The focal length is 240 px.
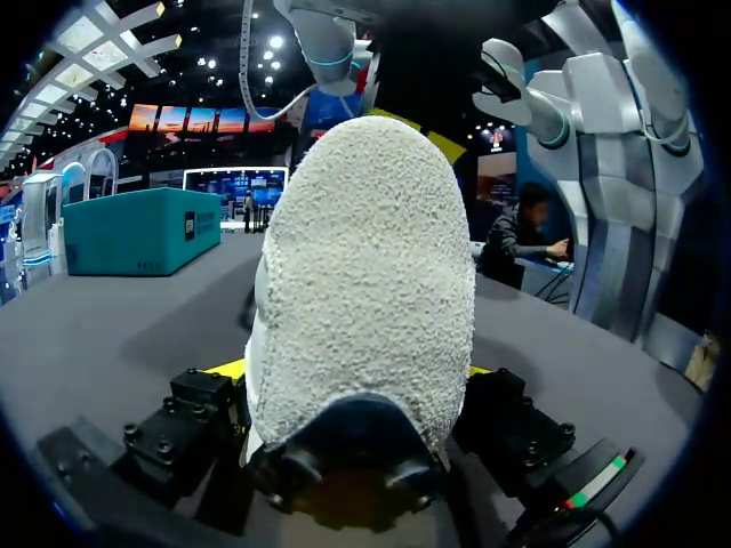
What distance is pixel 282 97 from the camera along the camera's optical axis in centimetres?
421.8

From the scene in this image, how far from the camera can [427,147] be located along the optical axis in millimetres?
65

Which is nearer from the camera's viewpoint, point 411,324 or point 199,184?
point 411,324

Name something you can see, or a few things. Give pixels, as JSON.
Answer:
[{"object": "dark table", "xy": [114, 331]}]

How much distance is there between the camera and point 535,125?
376 millimetres

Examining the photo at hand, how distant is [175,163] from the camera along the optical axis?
4.194 meters

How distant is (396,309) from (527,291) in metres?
1.295

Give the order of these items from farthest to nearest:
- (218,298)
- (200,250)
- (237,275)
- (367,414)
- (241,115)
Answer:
(241,115)
(200,250)
(237,275)
(218,298)
(367,414)

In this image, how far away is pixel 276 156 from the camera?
4893 mm

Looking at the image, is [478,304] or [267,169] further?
[267,169]

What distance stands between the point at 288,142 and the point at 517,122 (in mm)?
5575

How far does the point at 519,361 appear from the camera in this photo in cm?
16.6

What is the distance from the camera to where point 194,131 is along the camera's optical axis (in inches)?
160.25

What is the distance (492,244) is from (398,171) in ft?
5.058

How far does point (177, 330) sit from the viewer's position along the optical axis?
169 mm

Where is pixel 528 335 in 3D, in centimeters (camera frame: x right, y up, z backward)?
(18.9, -6.8, -21.4)

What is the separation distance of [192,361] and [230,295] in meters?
0.141

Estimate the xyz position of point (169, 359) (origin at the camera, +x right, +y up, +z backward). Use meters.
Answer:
(-0.139, -0.063, -0.130)
